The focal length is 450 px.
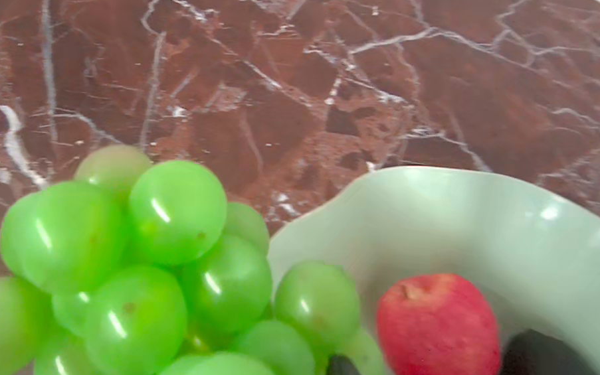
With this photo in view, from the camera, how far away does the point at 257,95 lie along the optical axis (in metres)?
0.358

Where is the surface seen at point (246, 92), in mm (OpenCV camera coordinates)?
(-46, -73, 358)

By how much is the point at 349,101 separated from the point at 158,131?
0.501 feet

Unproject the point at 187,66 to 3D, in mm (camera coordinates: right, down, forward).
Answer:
(-98, -98, 369)

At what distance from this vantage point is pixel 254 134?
34.0cm

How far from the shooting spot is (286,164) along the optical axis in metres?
0.330

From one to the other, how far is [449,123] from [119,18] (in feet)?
0.997

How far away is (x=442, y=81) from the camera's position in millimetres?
374

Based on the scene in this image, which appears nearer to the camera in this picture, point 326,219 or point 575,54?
point 326,219

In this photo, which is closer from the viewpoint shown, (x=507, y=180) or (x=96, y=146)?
(x=507, y=180)

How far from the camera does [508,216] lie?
0.255 metres

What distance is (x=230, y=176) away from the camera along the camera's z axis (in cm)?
32.2

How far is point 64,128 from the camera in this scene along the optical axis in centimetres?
33.3

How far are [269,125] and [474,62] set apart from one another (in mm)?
181

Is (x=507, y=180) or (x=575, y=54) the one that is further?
(x=575, y=54)

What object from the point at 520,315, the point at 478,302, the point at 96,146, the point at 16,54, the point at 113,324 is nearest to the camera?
the point at 113,324

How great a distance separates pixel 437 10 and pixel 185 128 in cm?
25.3

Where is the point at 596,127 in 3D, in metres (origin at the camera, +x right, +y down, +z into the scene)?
(0.216, -0.045, 0.360)

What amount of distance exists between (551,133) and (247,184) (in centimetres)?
22.8

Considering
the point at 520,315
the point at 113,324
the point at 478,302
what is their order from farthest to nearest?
the point at 520,315 > the point at 478,302 > the point at 113,324

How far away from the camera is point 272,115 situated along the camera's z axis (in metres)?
0.349

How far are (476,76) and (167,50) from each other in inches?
10.28

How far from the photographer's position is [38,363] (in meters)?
0.093
